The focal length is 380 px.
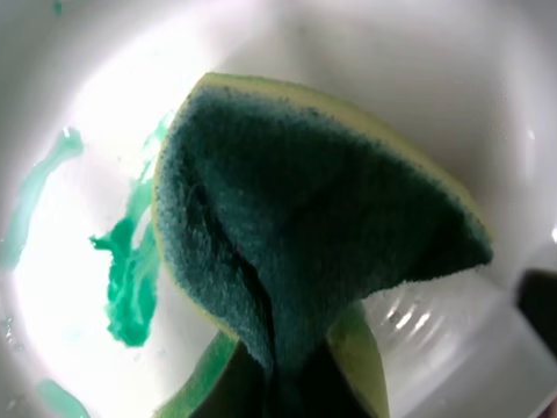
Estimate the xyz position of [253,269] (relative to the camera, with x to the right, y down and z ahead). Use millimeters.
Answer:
(-5, 12, 78)

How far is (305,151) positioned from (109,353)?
8.0 cm

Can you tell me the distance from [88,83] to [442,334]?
5.00 inches

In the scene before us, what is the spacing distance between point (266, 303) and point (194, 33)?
0.059m

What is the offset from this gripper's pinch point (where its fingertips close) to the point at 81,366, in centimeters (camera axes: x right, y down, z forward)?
(-5.6, 1.0, 1.1)

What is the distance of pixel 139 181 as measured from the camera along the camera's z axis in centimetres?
9.1

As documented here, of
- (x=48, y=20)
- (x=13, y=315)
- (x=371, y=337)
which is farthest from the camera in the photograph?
(x=371, y=337)

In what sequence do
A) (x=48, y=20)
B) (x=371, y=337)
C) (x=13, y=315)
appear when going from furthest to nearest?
(x=371, y=337) > (x=13, y=315) > (x=48, y=20)

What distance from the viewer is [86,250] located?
0.094 m

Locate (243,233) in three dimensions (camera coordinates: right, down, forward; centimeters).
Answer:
(-0.7, 0.5, 7.7)

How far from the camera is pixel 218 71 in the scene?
0.083 metres

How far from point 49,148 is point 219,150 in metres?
0.040

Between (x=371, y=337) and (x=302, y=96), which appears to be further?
(x=371, y=337)

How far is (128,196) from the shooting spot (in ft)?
0.300

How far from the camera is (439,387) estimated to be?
13.3 centimetres

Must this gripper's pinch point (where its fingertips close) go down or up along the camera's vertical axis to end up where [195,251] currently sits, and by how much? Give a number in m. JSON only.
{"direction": "up", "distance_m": 0.025}

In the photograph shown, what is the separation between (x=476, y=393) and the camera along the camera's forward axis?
0.431ft

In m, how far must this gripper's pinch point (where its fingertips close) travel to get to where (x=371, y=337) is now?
0.038

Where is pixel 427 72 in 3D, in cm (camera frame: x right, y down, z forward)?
(3.7, -3.4, 9.3)

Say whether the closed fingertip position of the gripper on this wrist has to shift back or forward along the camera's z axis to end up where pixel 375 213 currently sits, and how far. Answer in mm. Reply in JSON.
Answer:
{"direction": "back", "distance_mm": 17}

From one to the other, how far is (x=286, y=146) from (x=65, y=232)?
0.191ft

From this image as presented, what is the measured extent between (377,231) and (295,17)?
0.165ft

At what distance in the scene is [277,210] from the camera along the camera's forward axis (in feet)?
0.252

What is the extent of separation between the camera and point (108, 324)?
0.103 metres

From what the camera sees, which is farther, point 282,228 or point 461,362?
point 461,362

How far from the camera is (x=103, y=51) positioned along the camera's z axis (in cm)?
7.9

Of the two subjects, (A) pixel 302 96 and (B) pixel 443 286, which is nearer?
(A) pixel 302 96
